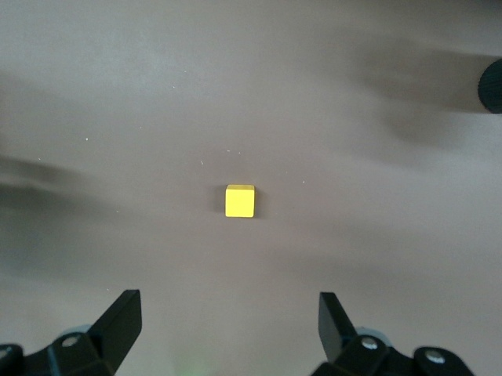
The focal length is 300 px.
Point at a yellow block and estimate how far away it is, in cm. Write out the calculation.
Pixel: (241, 200)
Opposite edges: (224, 200), (255, 201)
Size in the image = √((255 − 224)² + (201 − 200)²) = 31 px
Physical size ≈ 5.3 cm
Depth = focal length × physical size / size in the image = 300 × 5.3 / 31 = 51.3 cm
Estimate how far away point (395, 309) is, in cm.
61.8
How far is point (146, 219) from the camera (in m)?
0.592
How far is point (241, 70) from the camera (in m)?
0.536
